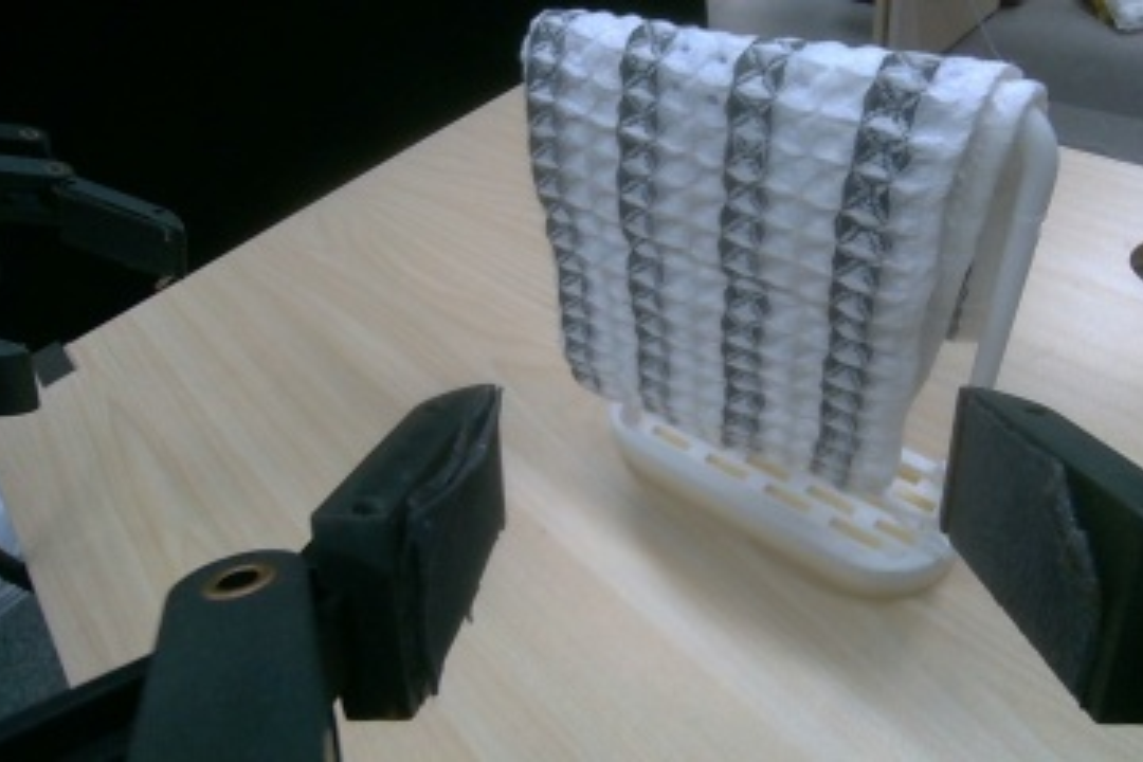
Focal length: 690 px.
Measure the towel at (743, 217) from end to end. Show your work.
Real span ≈ 13.8 cm
Endpoints: (530, 148), (968, 291)
Apparent span = √((968 − 530)² + (291 − 148)²) = 461 px
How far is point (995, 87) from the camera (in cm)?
14.7
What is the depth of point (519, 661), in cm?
27.9
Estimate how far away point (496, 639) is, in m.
0.286
